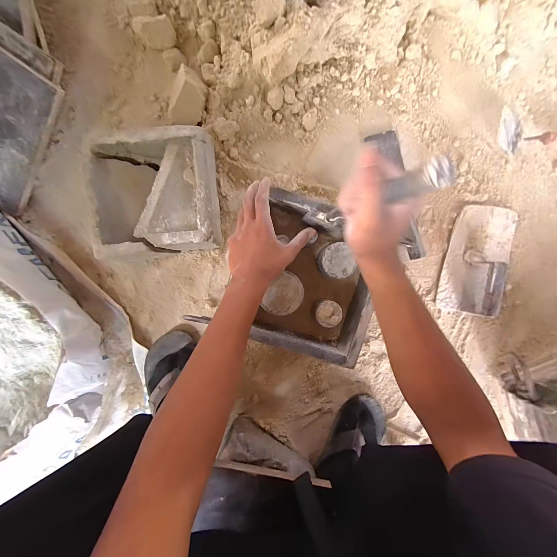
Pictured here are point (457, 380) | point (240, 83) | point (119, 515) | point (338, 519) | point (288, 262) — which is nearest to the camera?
point (119, 515)

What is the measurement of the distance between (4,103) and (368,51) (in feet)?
2.082

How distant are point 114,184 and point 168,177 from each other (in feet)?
0.309

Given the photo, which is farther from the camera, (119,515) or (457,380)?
(457,380)

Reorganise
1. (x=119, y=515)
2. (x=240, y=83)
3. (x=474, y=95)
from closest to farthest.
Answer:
(x=119, y=515), (x=240, y=83), (x=474, y=95)

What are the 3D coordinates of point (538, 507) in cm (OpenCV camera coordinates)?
(20.8, 18.3, 20.4)

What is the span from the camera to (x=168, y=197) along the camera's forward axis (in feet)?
1.431

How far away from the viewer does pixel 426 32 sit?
515mm

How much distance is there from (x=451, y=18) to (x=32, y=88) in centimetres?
76.3

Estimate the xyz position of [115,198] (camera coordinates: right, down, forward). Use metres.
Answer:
(-0.279, -0.137, 0.443)

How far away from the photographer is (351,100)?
51.7cm

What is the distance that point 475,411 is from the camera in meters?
0.283

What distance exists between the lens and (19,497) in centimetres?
23.3

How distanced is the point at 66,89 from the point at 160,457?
663 millimetres

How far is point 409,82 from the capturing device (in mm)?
500

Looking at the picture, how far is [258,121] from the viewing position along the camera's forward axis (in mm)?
493

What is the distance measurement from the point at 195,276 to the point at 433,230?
1.648 feet

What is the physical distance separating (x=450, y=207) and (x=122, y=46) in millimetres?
716

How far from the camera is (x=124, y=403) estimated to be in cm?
53.5

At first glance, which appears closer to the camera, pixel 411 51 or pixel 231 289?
pixel 231 289

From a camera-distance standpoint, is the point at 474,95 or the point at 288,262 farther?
the point at 474,95

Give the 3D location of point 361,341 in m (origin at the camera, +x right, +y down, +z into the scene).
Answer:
(0.137, 0.104, 0.426)

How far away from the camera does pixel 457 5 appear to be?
1.596ft
